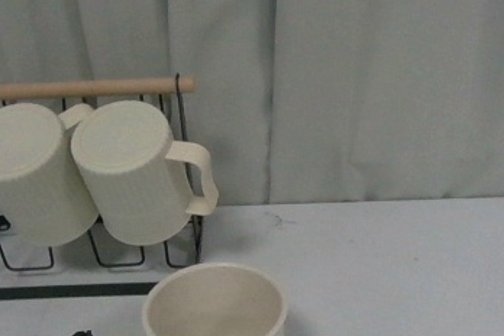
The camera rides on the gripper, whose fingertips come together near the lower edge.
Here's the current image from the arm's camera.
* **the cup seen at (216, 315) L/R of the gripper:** Left.
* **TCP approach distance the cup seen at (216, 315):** 261 millimetres.
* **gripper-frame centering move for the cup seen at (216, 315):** 42 millimetres to the left; 221 millimetres down.
